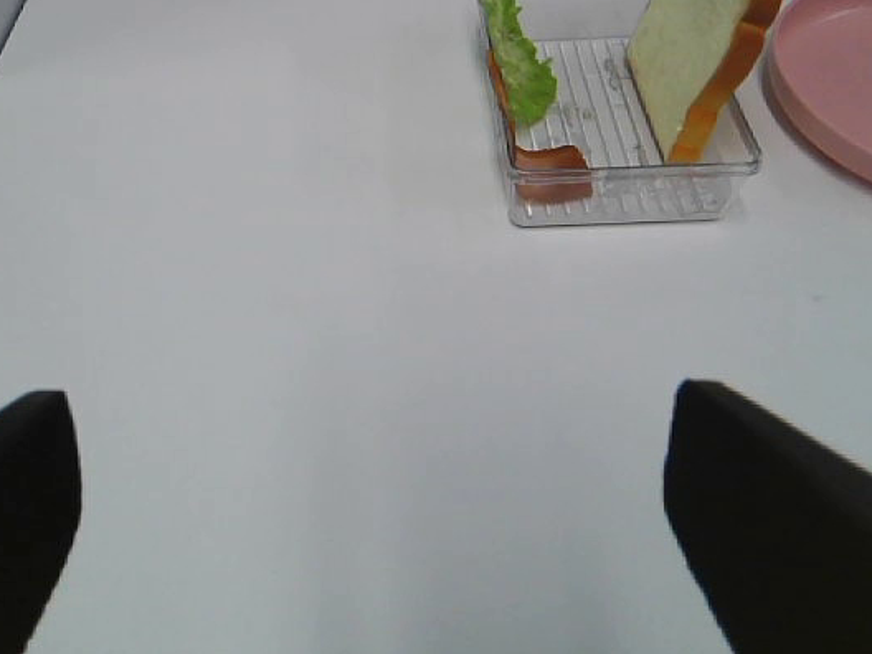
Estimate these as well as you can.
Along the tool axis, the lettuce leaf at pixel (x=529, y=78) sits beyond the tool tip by 41 cm.
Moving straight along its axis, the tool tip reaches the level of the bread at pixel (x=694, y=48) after 37 cm.
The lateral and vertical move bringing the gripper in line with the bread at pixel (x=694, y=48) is 19 cm right and 0 cm up.
